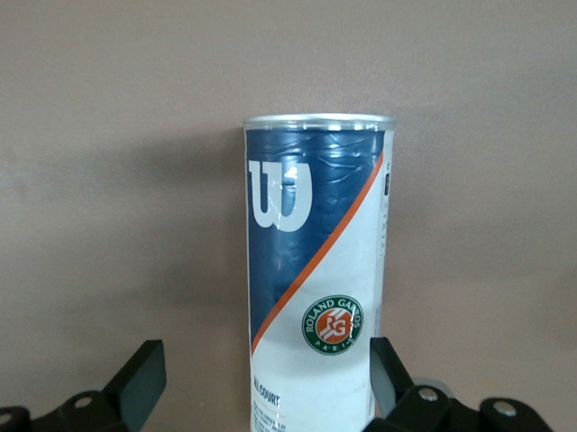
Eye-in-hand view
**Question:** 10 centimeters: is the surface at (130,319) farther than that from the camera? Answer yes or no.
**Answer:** yes

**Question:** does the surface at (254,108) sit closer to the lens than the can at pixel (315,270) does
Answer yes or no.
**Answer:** no

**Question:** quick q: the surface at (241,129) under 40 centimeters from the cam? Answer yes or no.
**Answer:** yes

